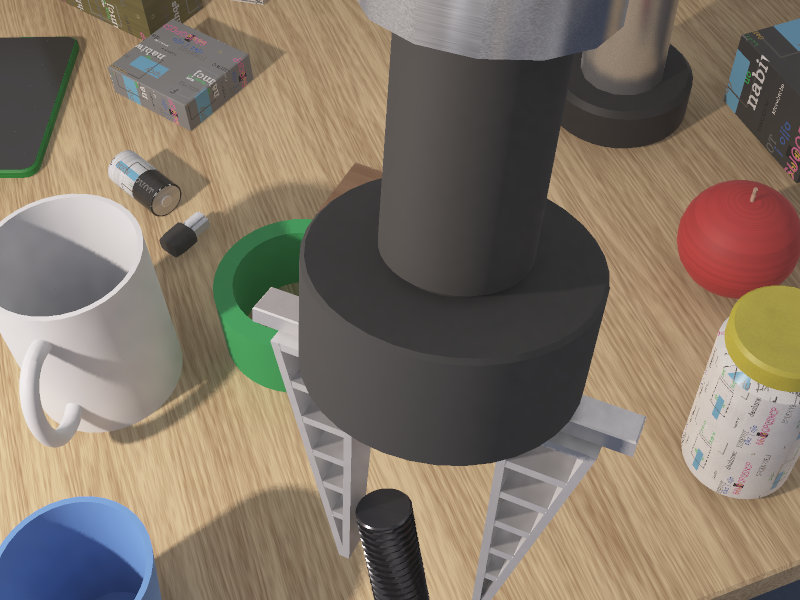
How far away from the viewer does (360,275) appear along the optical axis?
264 millimetres

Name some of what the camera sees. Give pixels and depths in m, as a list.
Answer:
- mug (96, 343): 0.554 m
- battery (144, 183): 0.710 m

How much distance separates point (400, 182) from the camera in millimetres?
244

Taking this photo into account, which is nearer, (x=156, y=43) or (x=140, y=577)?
(x=140, y=577)

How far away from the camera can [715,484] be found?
56.9cm

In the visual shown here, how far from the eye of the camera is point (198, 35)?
80.8 centimetres

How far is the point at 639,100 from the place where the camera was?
732 millimetres

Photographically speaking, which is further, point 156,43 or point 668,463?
point 156,43

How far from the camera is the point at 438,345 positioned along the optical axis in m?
0.246

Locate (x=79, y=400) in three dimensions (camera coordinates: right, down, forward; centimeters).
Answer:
(-18.2, 5.7, 58.9)

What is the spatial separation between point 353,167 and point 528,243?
46.0 cm

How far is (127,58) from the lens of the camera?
2.603 feet

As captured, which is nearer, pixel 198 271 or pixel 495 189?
pixel 495 189

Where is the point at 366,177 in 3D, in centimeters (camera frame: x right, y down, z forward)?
(-2.3, -8.2, 69.7)

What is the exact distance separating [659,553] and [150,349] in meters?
0.304

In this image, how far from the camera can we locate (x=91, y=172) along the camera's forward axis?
0.754 metres

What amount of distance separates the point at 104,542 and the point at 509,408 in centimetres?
32.9

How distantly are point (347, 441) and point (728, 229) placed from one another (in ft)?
1.222
